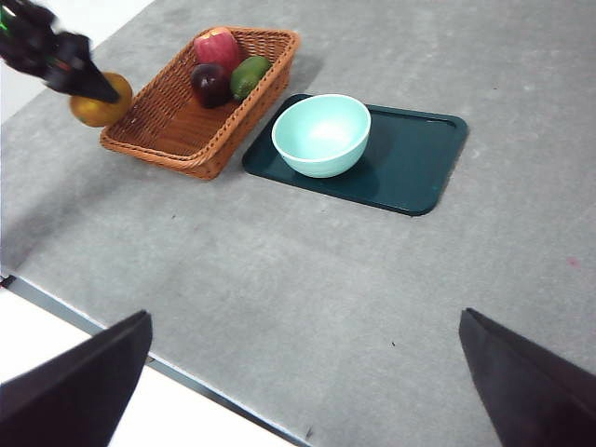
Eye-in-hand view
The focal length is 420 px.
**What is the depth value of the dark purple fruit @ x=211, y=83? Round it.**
62 centimeters

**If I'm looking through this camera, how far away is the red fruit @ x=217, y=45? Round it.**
65 centimeters

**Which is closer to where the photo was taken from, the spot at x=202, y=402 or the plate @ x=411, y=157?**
the spot at x=202, y=402

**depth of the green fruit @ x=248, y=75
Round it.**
61 centimeters

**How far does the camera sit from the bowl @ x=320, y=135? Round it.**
55 centimeters

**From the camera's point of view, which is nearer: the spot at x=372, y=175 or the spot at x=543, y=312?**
the spot at x=543, y=312

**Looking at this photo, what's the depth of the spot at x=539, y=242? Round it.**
42 centimeters

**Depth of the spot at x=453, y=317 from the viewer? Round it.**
39 centimeters

